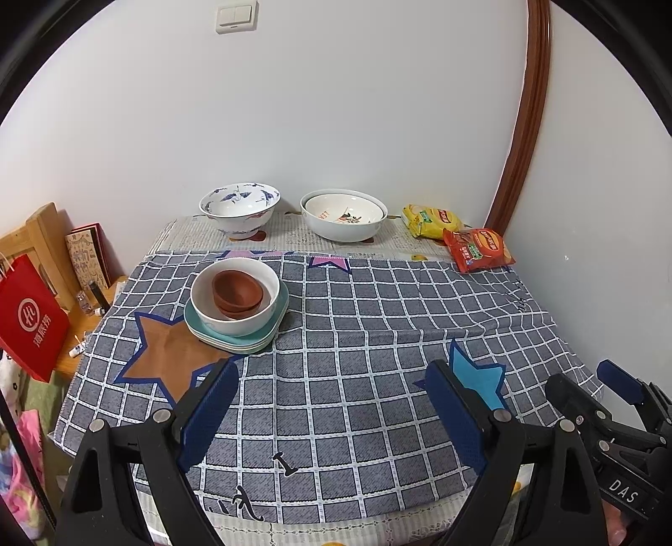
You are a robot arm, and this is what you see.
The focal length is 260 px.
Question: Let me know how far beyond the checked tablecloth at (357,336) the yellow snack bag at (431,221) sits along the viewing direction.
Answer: Around 241 mm.

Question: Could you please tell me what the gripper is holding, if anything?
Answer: Nothing

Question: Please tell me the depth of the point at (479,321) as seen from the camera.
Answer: Around 412 mm.

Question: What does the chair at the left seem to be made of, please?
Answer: Wood

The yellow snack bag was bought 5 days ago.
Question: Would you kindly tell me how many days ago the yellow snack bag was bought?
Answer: The yellow snack bag was bought 5 days ago.

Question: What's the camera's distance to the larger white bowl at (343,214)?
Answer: Around 629 mm.

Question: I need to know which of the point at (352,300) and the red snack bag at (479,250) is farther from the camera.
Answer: The red snack bag at (479,250).

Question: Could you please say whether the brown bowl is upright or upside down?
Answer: The brown bowl is upright.

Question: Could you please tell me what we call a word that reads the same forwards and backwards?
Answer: A palindrome

